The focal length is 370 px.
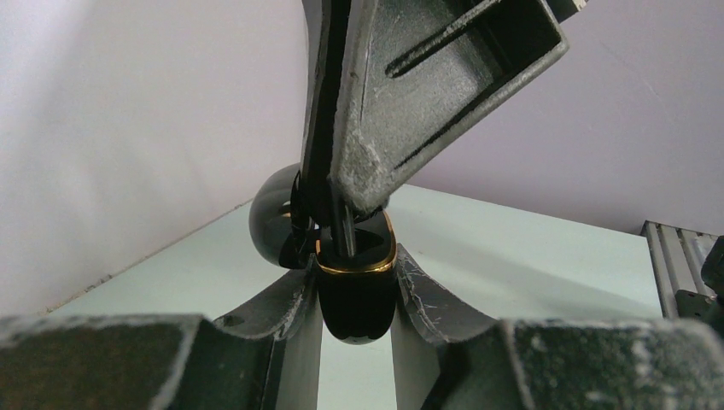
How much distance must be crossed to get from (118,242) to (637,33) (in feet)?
2.862

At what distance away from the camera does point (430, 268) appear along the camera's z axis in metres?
0.560

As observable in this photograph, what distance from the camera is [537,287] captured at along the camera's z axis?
52.4cm

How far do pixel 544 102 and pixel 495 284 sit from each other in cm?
36.6

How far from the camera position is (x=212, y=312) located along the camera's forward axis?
18.91 inches

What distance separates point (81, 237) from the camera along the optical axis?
0.515 meters

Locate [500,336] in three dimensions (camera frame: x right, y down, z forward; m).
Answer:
(0.012, 0.012, 0.032)

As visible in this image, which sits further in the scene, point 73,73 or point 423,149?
point 73,73

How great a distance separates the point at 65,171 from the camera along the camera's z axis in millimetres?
483

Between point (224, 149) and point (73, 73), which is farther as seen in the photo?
point (224, 149)

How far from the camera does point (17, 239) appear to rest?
0.453 m

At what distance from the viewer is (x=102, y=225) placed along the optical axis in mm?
537

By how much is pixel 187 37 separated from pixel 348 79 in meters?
0.621

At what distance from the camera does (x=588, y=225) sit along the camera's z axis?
2.207ft

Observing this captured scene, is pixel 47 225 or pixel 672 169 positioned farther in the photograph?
pixel 672 169

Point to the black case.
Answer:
[358, 312]

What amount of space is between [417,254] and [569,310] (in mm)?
225

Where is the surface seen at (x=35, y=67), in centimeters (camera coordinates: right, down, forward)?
(-39.3, -16.4, 43.5)
